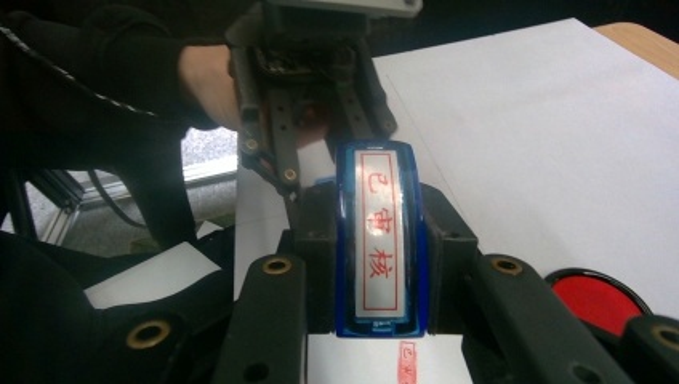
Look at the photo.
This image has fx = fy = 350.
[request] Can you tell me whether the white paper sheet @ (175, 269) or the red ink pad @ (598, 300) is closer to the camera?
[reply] The red ink pad
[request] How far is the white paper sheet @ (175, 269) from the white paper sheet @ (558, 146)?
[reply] 39.7cm
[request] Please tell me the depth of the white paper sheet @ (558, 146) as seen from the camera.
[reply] 34.0cm
